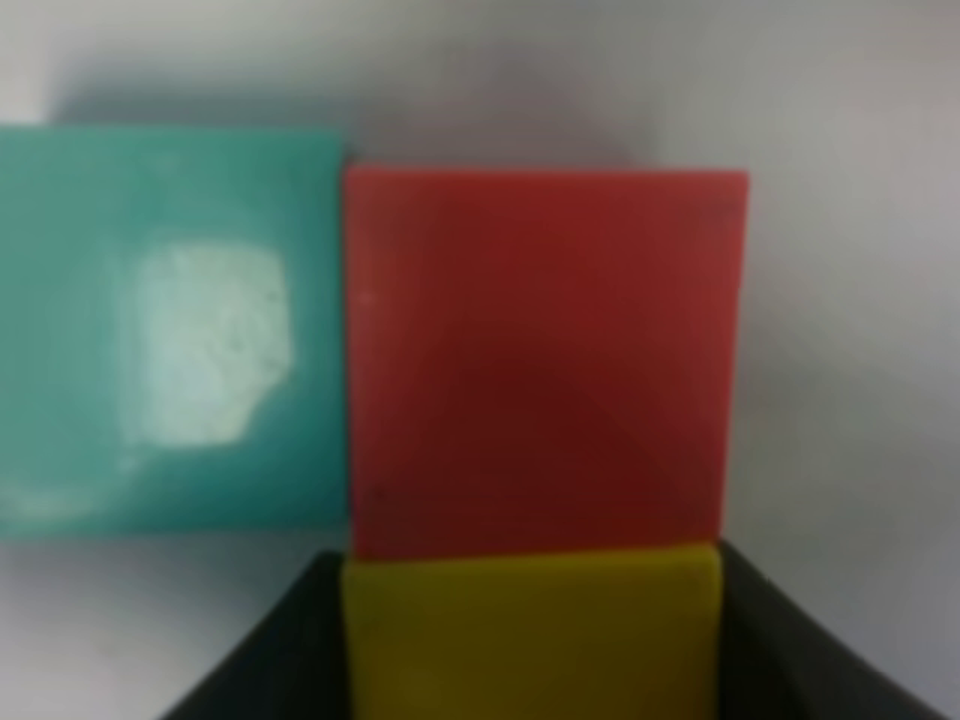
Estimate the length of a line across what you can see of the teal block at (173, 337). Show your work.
Actual span ≈ 4.3 cm
Opposite edges: (173, 129), (173, 528)
Span in the image = 528 - 129 = 399 px
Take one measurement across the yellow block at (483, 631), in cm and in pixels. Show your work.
Actual span ≈ 4.3 cm
Opposite edges: (345, 631), (719, 631)
Span in the image = 719 - 345 = 374 px
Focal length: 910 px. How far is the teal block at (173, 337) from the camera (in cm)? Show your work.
Distance = focal length · actual span / span in the image = 910 · 4.3 / 399 = 9.8 cm
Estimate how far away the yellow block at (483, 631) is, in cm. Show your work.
Distance = focal length · actual span / span in the image = 910 · 4.3 / 374 = 10.5 cm
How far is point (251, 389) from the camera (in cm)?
10.0
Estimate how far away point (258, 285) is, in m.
0.097
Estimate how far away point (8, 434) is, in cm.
9.8
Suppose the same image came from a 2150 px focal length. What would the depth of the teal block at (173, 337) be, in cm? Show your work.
Distance = focal length · actual span / span in the image = 2150 · 4.3 / 399 = 23.2 cm
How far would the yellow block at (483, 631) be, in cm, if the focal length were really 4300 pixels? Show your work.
Distance = focal length · actual span / span in the image = 4300 · 4.3 / 374 = 49.4 cm
